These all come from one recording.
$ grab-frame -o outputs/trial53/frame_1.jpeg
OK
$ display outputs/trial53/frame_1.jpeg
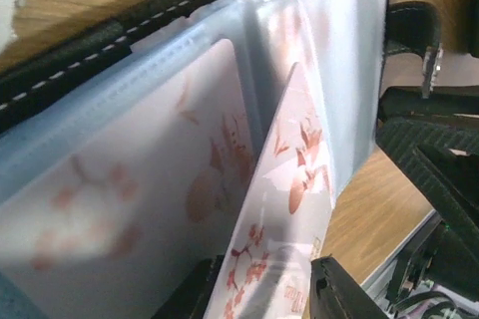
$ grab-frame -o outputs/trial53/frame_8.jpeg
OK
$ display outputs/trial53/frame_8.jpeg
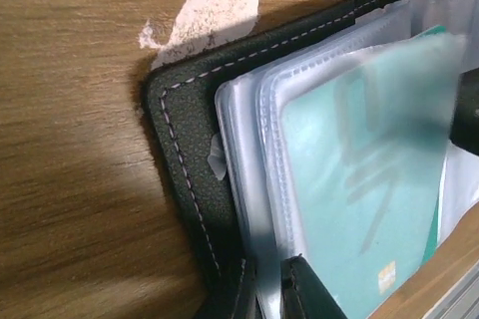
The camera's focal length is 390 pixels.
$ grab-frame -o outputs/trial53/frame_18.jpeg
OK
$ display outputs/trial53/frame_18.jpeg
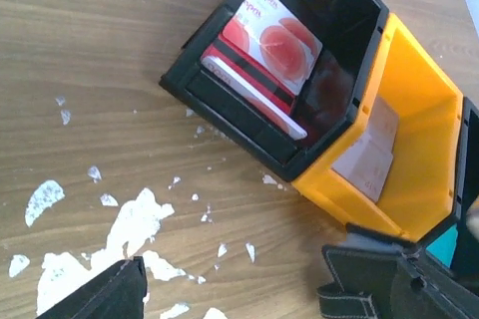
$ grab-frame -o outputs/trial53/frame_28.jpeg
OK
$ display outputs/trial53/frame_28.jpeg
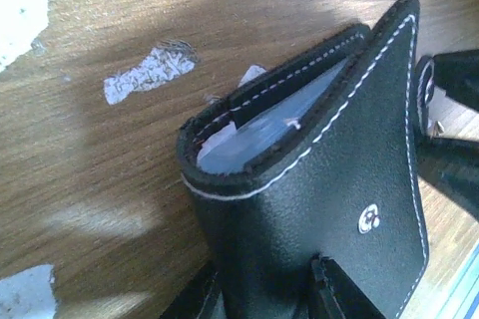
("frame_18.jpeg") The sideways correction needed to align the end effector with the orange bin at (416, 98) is 15.6 centimetres to the right.
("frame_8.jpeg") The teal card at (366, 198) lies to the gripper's right.
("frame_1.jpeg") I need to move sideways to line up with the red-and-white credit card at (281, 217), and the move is 0.3 centimetres to the right.
